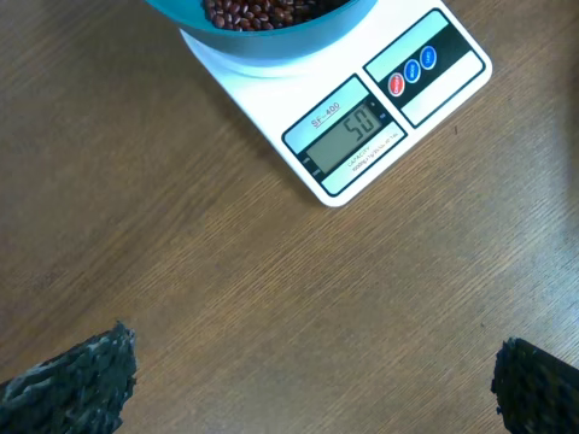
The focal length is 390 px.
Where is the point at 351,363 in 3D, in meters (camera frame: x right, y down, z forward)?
(0.043, 0.100, 0.265)

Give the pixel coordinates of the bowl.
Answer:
(261, 34)

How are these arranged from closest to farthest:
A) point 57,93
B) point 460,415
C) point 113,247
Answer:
point 460,415
point 113,247
point 57,93

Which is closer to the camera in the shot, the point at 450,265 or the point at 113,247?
the point at 450,265

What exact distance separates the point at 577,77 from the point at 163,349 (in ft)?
1.164

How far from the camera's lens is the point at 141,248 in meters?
0.293

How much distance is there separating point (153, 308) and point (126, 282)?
28mm

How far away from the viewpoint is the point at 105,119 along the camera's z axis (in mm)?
308

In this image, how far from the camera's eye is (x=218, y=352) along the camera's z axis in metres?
0.277

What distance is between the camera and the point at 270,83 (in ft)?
0.880

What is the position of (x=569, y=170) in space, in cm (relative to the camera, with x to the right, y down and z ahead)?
(19.8, -3.3, 25.9)

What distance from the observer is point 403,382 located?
0.259 metres

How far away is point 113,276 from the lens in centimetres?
29.3

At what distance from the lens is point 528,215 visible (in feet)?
0.852

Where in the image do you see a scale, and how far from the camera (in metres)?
[355, 135], 0.263 metres

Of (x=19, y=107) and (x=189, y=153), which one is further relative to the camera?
(x=19, y=107)

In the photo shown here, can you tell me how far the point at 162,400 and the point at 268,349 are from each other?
8.3cm

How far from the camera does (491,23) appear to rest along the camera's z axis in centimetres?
27.7

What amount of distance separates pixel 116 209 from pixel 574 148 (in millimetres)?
334
